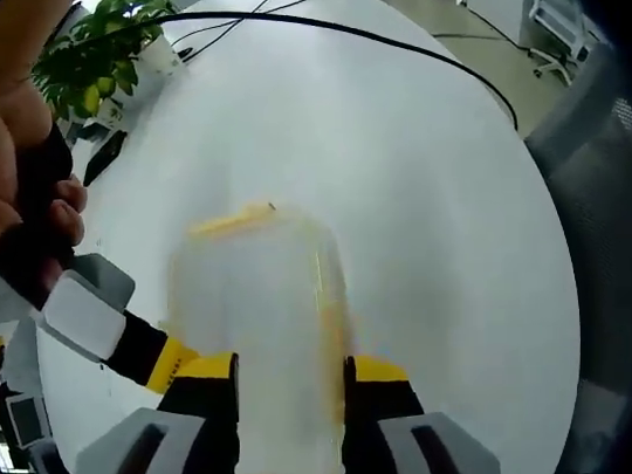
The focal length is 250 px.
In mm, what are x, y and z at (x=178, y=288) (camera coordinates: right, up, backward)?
(-143, -54, -227)

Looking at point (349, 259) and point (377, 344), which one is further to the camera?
point (349, 259)

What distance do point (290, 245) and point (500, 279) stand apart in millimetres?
179

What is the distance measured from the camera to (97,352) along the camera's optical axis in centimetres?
5.3

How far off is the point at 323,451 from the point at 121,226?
1.280 feet

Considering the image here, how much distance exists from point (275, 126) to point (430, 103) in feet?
0.57

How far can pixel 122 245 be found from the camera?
0.915ft

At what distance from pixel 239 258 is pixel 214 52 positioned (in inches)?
18.79

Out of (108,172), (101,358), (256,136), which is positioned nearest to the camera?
(101,358)

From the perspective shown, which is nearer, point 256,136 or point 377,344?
point 377,344

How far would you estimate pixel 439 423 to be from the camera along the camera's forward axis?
0.163 ft

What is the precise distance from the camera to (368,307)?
177 mm

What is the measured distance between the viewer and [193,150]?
28.7cm

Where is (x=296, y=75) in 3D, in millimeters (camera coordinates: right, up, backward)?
(-21, 216, -280)

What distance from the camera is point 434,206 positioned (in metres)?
0.19

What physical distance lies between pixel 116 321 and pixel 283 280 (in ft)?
0.47

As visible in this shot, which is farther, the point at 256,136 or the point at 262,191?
the point at 256,136

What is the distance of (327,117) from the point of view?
0.794ft

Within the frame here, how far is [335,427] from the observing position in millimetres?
151

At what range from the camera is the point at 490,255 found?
0.16 m

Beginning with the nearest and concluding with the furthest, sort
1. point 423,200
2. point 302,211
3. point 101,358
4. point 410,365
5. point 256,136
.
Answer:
1. point 101,358
2. point 410,365
3. point 423,200
4. point 302,211
5. point 256,136

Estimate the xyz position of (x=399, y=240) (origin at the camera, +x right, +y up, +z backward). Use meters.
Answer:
(0.065, -0.002, -0.186)
